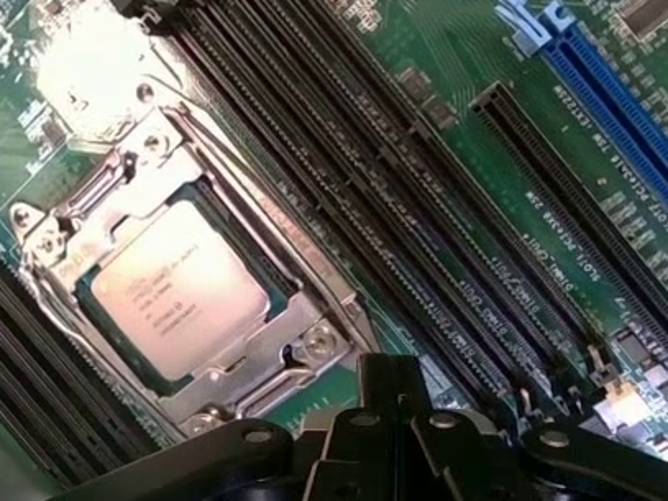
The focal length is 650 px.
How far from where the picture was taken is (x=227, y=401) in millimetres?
185

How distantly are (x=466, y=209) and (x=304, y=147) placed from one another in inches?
1.71

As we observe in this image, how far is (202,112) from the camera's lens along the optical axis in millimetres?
168

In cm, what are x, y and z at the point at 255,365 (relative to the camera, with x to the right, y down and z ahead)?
(-2.2, 3.1, 17.9)

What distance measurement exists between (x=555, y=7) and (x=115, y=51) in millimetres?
112

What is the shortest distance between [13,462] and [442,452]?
0.169 m

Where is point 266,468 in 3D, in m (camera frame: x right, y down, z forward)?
(-0.011, 0.034, 0.104)

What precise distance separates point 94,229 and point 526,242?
0.381ft

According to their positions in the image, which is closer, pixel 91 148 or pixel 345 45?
pixel 345 45

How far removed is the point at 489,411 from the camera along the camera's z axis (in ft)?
0.559

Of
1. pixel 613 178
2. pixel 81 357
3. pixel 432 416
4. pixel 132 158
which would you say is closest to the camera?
pixel 432 416

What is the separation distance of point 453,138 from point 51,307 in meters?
0.127

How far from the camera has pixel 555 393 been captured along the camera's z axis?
0.160 m

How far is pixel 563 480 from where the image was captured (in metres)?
0.100

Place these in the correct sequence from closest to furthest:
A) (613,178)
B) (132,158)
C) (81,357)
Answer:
1. (613,178)
2. (132,158)
3. (81,357)

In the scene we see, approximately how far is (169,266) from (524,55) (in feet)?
0.348

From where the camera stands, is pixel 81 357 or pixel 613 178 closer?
pixel 613 178

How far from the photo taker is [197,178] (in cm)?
16.8

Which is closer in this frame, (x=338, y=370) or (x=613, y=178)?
(x=613, y=178)

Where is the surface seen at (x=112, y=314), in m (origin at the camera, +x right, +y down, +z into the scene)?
(-0.063, 0.018, 0.185)

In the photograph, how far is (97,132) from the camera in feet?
0.585

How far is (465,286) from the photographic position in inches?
6.50

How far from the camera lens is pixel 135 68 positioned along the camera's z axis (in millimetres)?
170
